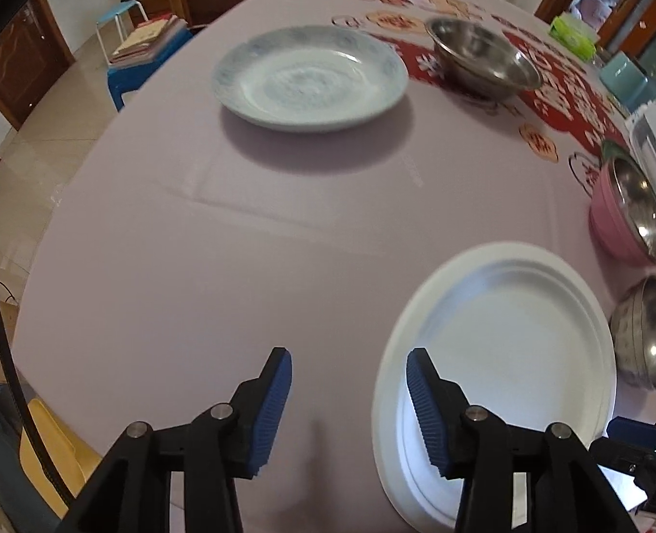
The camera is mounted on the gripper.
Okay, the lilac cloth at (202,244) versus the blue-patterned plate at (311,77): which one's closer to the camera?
The lilac cloth
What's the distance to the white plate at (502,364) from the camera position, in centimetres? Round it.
17 centimetres
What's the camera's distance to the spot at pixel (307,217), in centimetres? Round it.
20 centimetres
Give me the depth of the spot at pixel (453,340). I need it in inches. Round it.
7 inches
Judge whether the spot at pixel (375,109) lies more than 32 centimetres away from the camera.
No
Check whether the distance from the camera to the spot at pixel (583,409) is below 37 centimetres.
Yes
